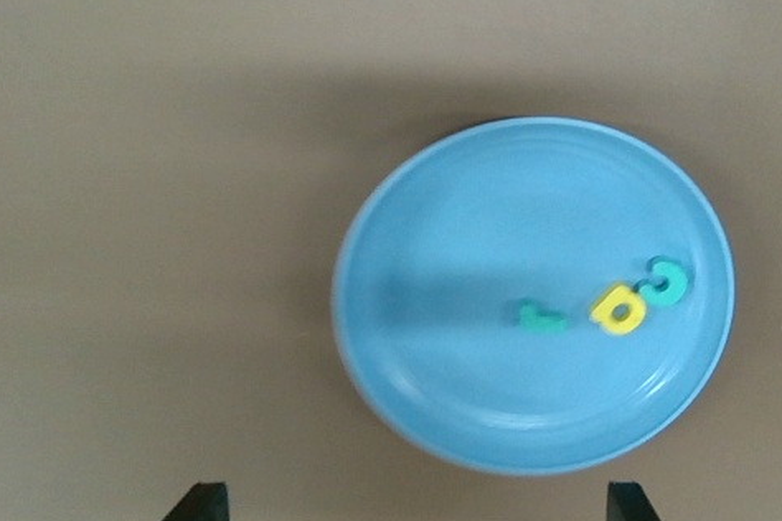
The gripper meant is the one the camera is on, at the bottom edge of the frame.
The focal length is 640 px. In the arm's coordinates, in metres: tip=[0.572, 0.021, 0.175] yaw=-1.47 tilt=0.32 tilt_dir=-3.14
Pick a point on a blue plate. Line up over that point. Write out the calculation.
Blue plate: at (479, 262)
Spot straight below the gripper: (449, 240)
Gap right in the image ≈ 0.016 m
Gap up in the image ≈ -0.013 m
Image right, in the arm's axes = (cos(yaw), sin(yaw)) = (cos(-1.47), sin(-1.47)) = (0.101, -0.995)
Image up, in the arm's axes = (-sin(yaw), cos(yaw)) = (0.995, 0.101)
Move = gap right × image right + gap up × image up = 0.016 × (0.101, -0.995) + (-0.013) × (0.995, 0.101) = (-0.011, -0.017) m
New position = tip + move = (0.572, 0.021) + (-0.011, -0.017) = (0.561, 0.004) m
Distance to move = √((-0.011)² + (-0.017)²) = 0.02025 m
Lined up to begin with (within 0.02 m)? 0.02025 ≥ 0.02, so no
